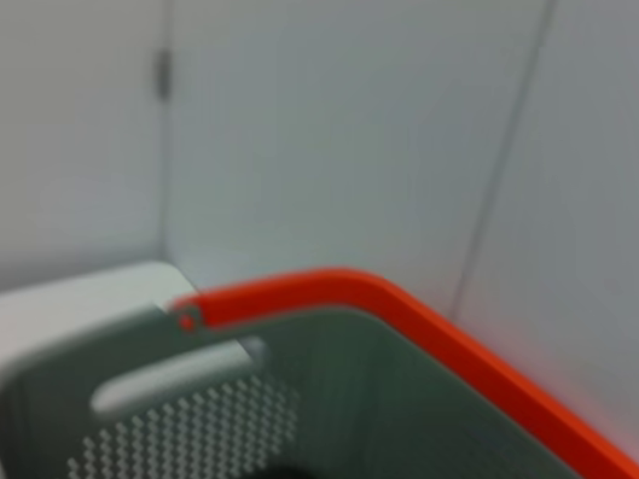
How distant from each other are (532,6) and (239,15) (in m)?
0.296

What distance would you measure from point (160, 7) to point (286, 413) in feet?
1.249

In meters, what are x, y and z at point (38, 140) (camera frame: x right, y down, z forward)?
(-0.257, -0.090, 0.676)

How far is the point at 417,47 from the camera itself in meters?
0.436

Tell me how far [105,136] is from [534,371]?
1.549ft

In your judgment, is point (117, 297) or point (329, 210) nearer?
point (329, 210)

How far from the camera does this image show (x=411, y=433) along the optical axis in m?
0.466

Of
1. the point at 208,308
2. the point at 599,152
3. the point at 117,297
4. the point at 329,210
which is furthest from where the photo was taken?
the point at 117,297

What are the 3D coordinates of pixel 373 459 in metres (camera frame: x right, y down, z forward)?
(0.038, 0.153, 0.505)

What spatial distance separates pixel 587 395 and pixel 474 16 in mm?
208

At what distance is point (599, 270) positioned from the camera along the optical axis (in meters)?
0.361

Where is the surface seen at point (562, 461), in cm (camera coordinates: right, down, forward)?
(12.5, 11.4, 37.6)

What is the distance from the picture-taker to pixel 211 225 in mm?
715

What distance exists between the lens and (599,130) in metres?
0.347

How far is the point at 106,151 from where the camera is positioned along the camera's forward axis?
2.344ft

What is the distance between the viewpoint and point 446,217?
0.445 meters

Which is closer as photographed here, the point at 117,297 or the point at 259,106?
the point at 259,106

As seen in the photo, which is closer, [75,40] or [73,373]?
[73,373]

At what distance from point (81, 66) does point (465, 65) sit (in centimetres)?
38.8

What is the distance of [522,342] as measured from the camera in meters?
0.413

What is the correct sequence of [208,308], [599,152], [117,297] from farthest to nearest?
[117,297], [208,308], [599,152]

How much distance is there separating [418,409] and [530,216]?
14.4cm

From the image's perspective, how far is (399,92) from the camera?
0.456 metres
